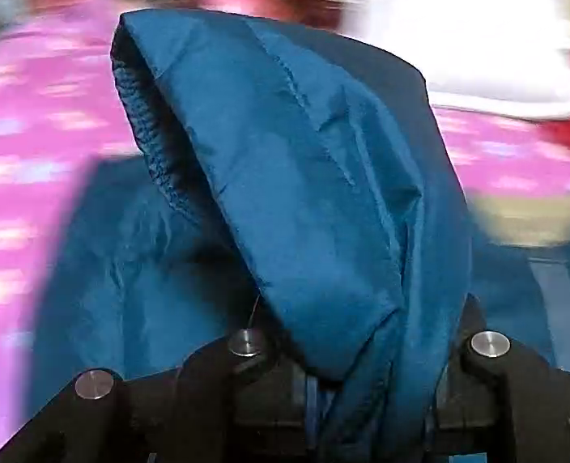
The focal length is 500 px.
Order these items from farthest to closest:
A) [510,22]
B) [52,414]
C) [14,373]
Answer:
1. [510,22]
2. [14,373]
3. [52,414]

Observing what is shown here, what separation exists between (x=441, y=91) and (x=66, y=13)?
0.641m

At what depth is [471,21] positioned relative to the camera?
695 mm

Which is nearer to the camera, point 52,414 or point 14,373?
point 52,414

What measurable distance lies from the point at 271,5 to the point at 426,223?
788 mm

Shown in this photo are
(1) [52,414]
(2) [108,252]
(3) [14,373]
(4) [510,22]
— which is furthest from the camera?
(4) [510,22]

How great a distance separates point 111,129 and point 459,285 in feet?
1.817

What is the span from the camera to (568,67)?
0.660 m

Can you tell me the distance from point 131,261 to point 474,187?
0.379m

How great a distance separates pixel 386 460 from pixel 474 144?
0.593 meters

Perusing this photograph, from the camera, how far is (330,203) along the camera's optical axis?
0.082m

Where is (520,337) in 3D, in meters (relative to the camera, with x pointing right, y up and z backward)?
(0.189, -0.095, -0.376)

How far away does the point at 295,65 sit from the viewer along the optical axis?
3.71 inches

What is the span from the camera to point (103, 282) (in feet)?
1.366

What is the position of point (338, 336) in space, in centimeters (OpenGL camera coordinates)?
(0.8, -1.7, -7.7)

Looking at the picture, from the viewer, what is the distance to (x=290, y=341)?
3.13 inches

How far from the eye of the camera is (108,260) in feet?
1.421

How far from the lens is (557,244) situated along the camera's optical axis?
448 millimetres

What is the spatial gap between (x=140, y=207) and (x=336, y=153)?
0.415m

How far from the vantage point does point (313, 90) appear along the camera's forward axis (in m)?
0.092

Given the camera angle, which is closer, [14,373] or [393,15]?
[14,373]

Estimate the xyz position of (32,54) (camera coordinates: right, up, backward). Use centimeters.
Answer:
(-37.4, 23.1, -62.3)

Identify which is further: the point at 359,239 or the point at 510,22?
the point at 510,22
